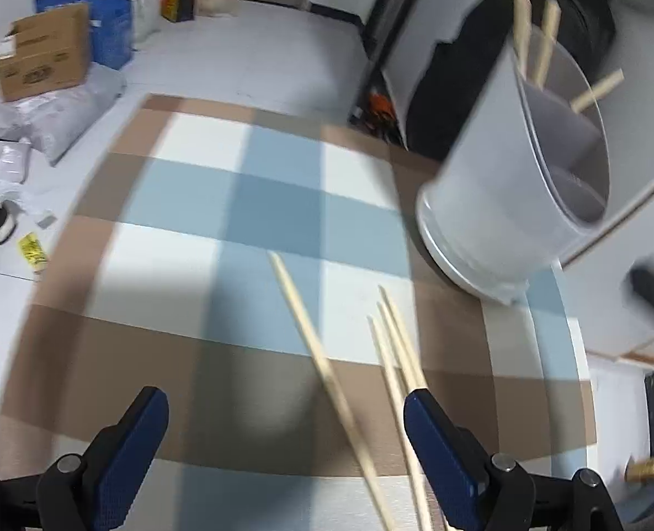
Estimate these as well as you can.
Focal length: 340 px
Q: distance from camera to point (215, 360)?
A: The camera is 15.6 cm from point (215, 360).
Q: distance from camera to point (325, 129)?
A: The camera is 29.4 cm from point (325, 129).
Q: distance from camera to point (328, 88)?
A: The camera is 120.0 cm from point (328, 88).
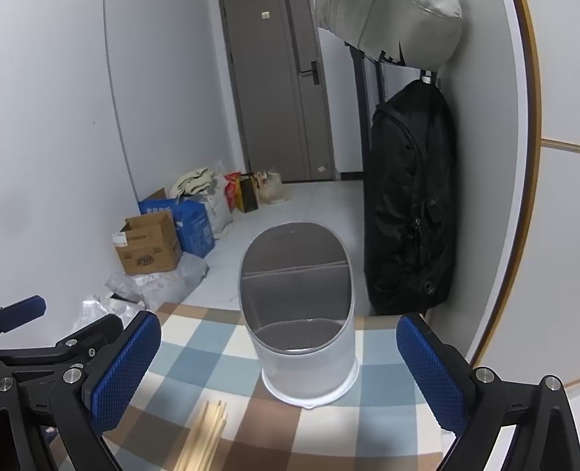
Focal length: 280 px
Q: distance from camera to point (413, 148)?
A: The camera is 38.4 cm from point (413, 148).
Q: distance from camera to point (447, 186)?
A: The camera is 40.5 cm from point (447, 186).
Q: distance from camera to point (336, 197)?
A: The camera is 211.1 cm from point (336, 197).
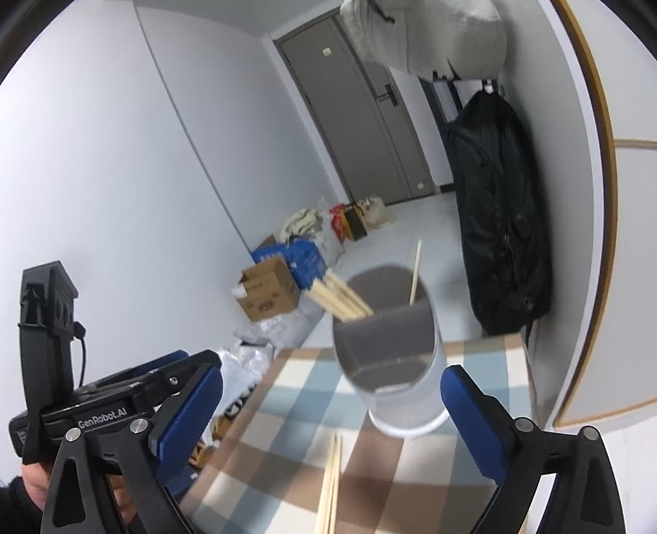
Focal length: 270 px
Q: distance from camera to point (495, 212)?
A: The camera is 34.0 cm from point (495, 212).
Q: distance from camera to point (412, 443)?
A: The camera is 26.0 cm from point (412, 443).
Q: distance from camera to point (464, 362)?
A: The camera is 32.8 cm from point (464, 362).
